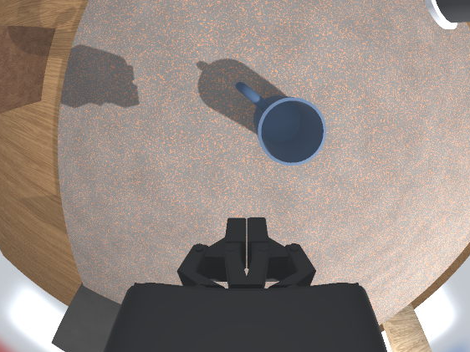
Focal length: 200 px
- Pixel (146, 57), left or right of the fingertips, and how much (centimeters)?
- Left 13.2 centimeters.
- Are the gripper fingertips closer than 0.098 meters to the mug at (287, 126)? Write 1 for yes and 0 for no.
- 0
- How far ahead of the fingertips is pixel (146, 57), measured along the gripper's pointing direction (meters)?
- 0.169 meters.
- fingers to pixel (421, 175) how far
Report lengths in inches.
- 15.3 inches.
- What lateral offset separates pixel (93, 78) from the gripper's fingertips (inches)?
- Left 9.0 inches.
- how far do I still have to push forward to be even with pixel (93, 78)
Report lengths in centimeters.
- 16.8 centimeters.
